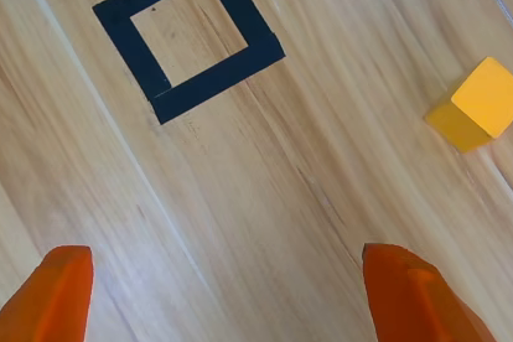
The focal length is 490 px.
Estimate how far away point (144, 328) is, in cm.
33.7
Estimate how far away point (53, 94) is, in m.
0.348
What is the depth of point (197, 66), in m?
0.348
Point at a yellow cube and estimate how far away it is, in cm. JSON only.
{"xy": [477, 109], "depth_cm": 30.2}
